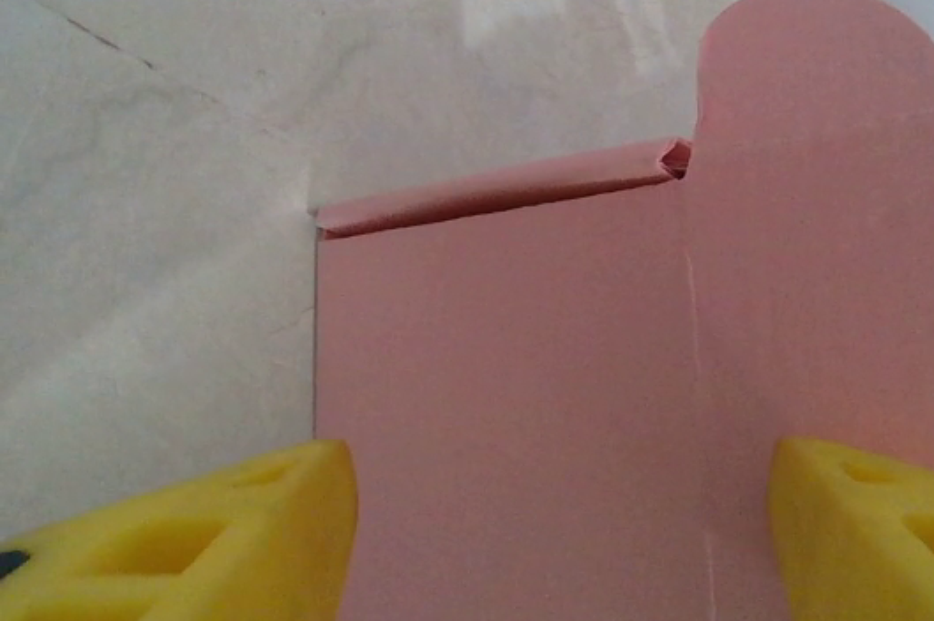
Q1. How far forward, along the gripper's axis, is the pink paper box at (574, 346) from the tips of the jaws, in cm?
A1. 3.1

